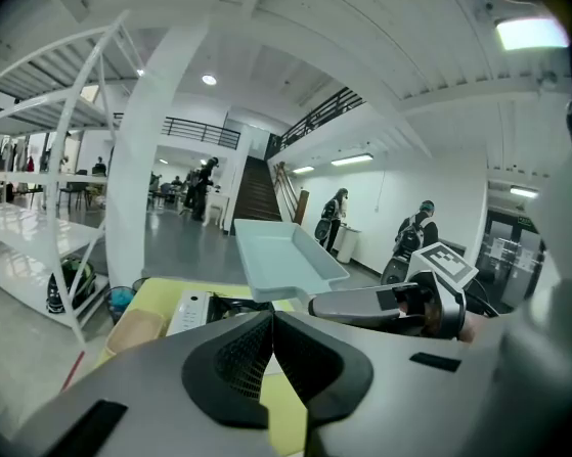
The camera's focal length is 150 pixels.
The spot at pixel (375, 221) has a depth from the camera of 299 cm.
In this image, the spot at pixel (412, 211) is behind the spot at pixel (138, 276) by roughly 147 cm.
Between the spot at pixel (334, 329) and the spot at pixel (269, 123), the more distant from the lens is the spot at pixel (269, 123).
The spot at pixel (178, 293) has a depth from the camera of 48 cm.
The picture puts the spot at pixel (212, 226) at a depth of 316 cm.
